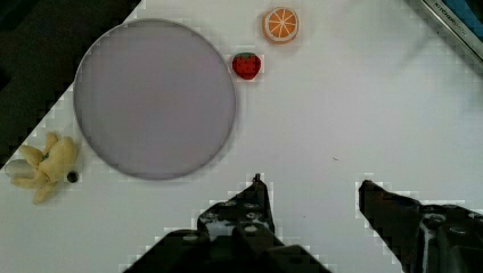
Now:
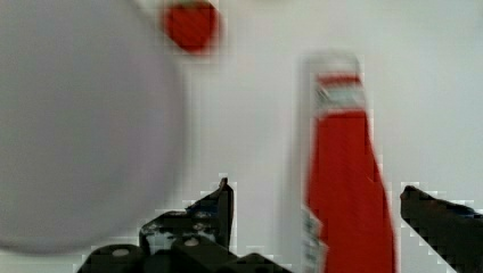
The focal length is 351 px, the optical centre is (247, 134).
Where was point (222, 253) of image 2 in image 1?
on the gripper
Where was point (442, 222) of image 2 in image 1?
on the gripper
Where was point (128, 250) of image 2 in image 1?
on the gripper
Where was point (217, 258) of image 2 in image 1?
on the gripper
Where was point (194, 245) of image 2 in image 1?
on the gripper
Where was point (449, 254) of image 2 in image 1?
on the gripper
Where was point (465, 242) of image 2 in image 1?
on the gripper
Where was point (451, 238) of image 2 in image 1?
on the gripper
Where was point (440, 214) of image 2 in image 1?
on the gripper
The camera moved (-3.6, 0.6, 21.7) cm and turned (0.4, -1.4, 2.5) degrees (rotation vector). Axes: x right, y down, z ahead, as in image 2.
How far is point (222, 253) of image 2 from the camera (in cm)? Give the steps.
Same point in image 1: it moves with the camera, so can't triangulate
Depth ≈ 9.7 cm
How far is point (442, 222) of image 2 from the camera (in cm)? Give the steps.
Same point in image 1: it moves with the camera, so can't triangulate
Depth ≈ 13.6 cm
